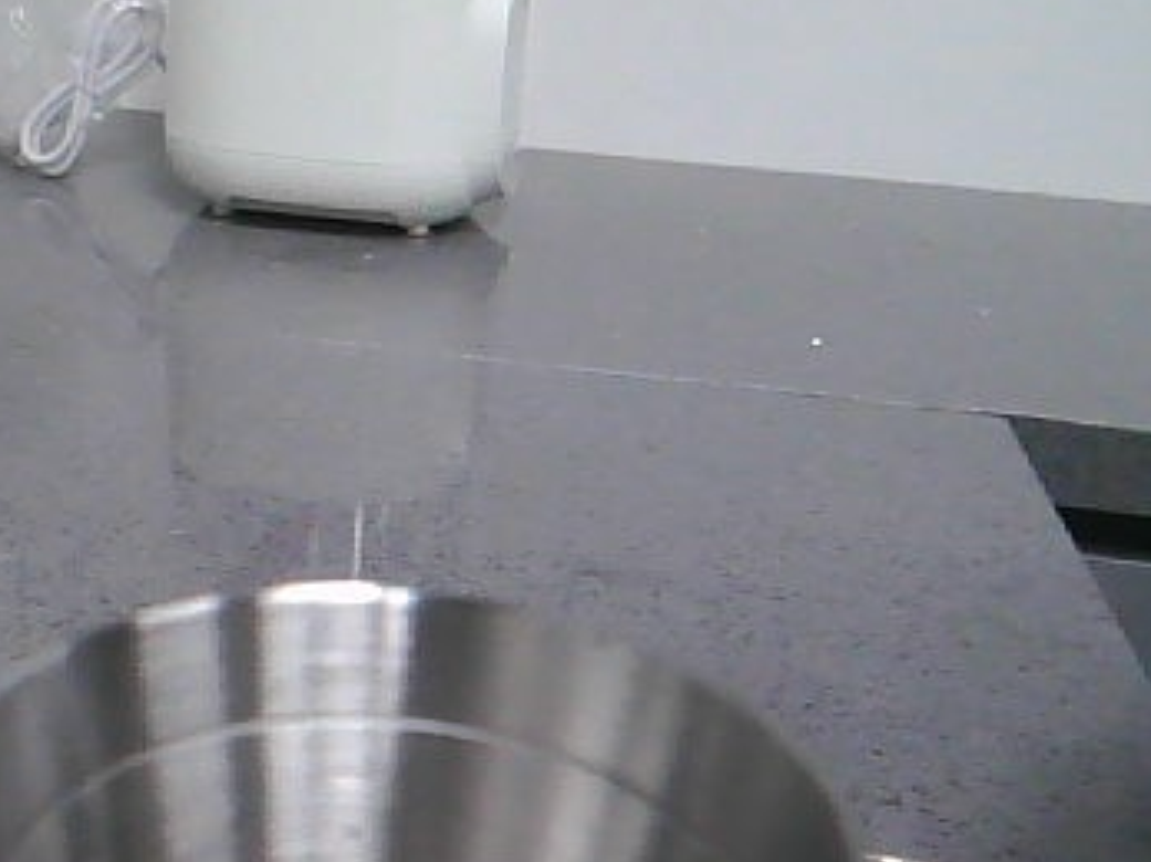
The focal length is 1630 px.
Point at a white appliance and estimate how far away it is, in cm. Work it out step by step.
Pixel: (343, 48)
Endpoints: (170, 72), (519, 72)
Size in pixels = 519 − 170 = 349 px
Real size ≈ 20.4 cm
Distance = focal length × real size ÷ size in pixels = 1630 × 20.4 ÷ 349 = 95.3 cm
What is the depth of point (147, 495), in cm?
57.5
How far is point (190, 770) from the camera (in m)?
0.106
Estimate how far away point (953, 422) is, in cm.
71.8
